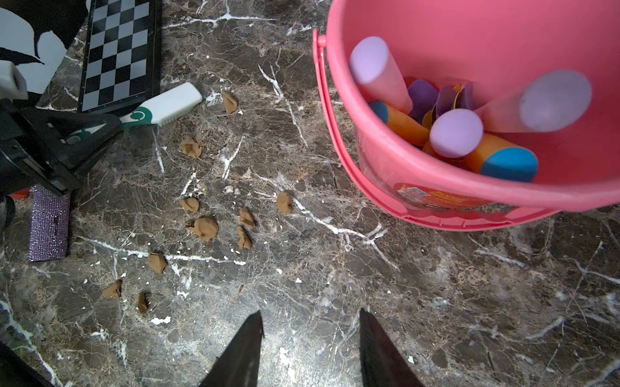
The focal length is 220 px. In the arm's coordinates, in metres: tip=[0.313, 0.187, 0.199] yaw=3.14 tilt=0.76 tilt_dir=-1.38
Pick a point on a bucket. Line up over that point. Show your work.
Bucket: at (494, 43)
Going straight down, the gripper lands at: (335, 286)
Error right in the picture ≈ 0.165 m
Error up in the picture ≈ 0.215 m
Picture right, in the arm's axes = (cos(yaw), sin(yaw)) = (cos(3.14), sin(3.14)) = (-1.000, 0.002)
Picture up, in the arm's axes = (-sin(yaw), cos(yaw)) = (-0.002, -1.000)
Move = error right × picture right + error up × picture up = 0.165 × (-1.000, 0.002) + 0.215 × (-0.002, -1.000) = (-0.165, -0.215) m
Goal = tip + move = (0.313, 0.187) + (-0.165, -0.215) = (0.148, -0.028) m
Length of the move = √((-0.165)² + (-0.215)²) = 0.271 m
Lined up already (within 0.02 m)? 0.271 ≥ 0.02, so no
